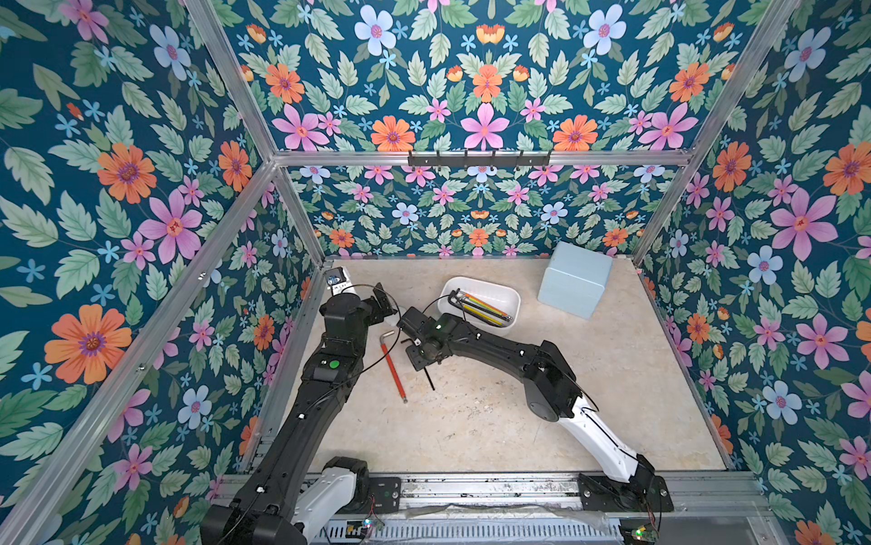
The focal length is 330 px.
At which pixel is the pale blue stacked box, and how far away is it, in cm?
(576, 280), 94.9 cm
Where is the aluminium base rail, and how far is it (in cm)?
(589, 499), 74.1 cm
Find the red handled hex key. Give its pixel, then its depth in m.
(383, 346), 0.994 m
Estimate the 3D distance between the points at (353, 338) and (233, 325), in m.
0.46
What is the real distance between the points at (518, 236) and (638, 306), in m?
0.47
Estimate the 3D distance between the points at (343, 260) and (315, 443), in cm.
85.8
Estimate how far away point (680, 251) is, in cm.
103.6
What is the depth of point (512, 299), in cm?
105.3
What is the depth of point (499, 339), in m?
0.64
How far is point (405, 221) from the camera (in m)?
1.15
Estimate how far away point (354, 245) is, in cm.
122.2
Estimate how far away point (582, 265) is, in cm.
100.1
